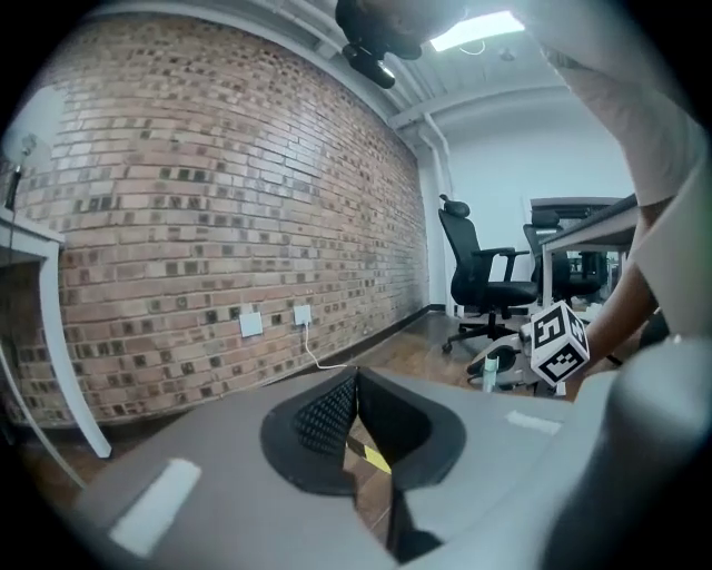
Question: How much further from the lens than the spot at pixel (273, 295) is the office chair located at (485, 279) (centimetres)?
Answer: 11.5 centimetres behind.

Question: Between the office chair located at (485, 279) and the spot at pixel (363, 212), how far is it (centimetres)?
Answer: The distance is about 93.4 centimetres.

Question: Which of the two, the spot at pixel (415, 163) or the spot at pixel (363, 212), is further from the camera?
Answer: I'd go with the spot at pixel (415, 163).

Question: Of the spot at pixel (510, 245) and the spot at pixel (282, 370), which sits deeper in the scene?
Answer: The spot at pixel (510, 245) is the farther one.

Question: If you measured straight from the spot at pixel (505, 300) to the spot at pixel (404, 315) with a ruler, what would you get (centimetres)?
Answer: 101.8 centimetres

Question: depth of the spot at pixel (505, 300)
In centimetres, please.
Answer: Maybe 74.9 centimetres.

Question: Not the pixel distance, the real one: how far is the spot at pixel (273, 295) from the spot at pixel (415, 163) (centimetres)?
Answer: About 260.7 centimetres.

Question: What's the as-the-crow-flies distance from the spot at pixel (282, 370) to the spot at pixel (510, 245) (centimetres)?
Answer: About 245.5 centimetres apart.

